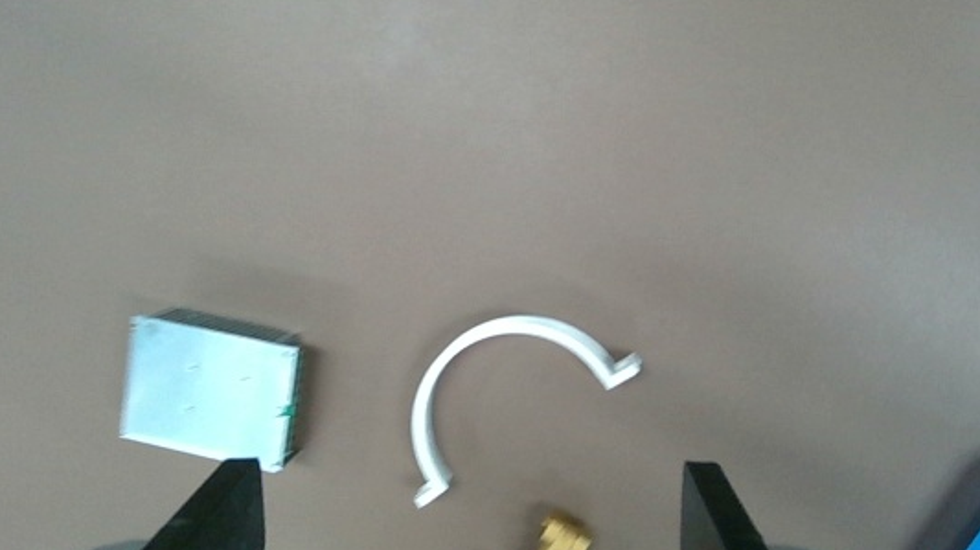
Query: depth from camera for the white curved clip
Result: 521 millimetres
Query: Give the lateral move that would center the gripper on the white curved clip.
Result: right 79 millimetres
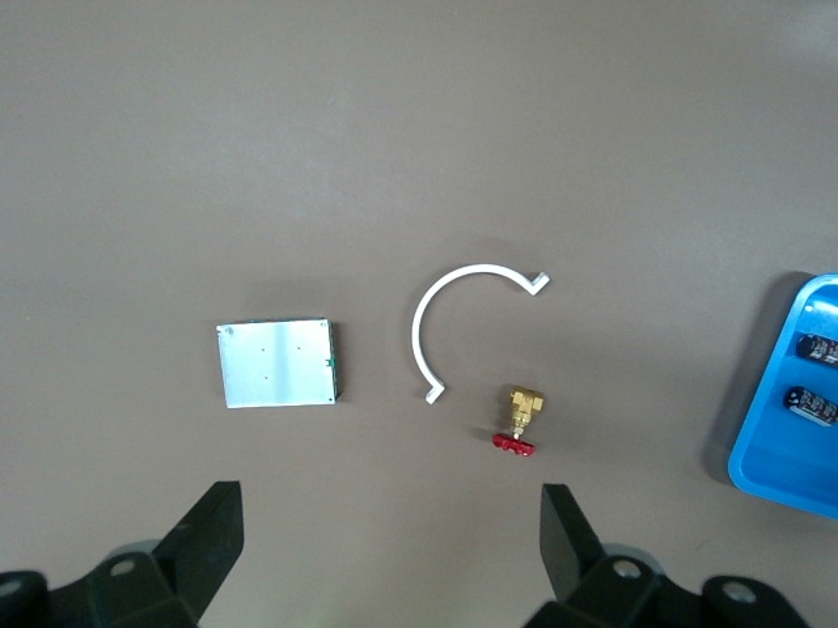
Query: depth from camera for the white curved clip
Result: 567 millimetres
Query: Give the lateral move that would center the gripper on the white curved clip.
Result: right 133 millimetres
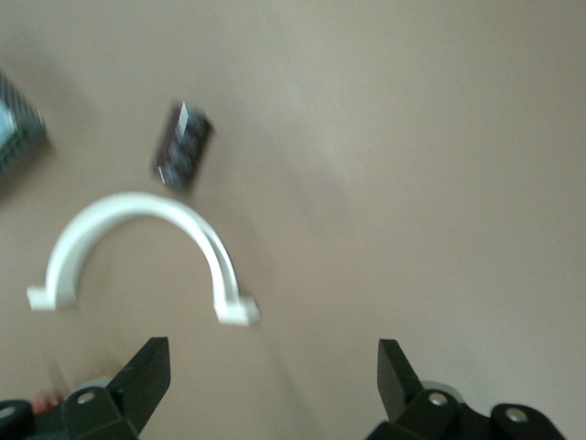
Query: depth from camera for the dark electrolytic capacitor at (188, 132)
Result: 282 millimetres
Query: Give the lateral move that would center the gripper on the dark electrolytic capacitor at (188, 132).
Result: left 76 millimetres
